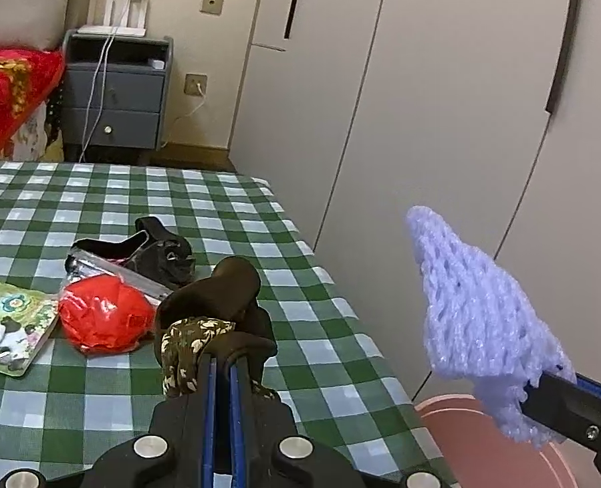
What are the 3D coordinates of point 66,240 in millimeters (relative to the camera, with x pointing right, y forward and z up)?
(-251, 393, 5)

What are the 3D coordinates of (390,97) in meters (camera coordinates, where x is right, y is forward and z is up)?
(0.169, 0.705, 0.264)

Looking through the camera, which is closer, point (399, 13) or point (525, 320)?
point (525, 320)

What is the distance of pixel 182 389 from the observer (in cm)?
11.3

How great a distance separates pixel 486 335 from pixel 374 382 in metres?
0.218

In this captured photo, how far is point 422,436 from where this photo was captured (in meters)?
0.294

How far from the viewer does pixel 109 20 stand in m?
1.254

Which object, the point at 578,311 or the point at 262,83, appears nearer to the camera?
the point at 578,311

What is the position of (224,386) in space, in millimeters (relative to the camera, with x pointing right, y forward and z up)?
(-19, 104, -38)

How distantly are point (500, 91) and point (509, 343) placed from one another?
46.2 cm

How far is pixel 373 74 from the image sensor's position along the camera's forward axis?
74.9 centimetres

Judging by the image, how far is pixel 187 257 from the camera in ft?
1.295

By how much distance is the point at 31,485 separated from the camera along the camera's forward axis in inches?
2.14

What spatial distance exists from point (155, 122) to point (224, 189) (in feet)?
2.375

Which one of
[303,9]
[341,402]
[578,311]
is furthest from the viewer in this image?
[303,9]

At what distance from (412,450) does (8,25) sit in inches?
53.94

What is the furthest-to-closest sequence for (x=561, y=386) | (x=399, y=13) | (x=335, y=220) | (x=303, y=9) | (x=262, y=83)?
(x=262, y=83) → (x=303, y=9) → (x=335, y=220) → (x=399, y=13) → (x=561, y=386)

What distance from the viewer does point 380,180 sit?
0.735 m

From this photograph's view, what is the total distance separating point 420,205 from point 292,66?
0.679 m

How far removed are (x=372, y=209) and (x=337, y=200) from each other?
126 millimetres

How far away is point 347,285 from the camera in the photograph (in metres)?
0.815

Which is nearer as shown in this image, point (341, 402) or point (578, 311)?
point (341, 402)

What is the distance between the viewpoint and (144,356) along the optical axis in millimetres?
290
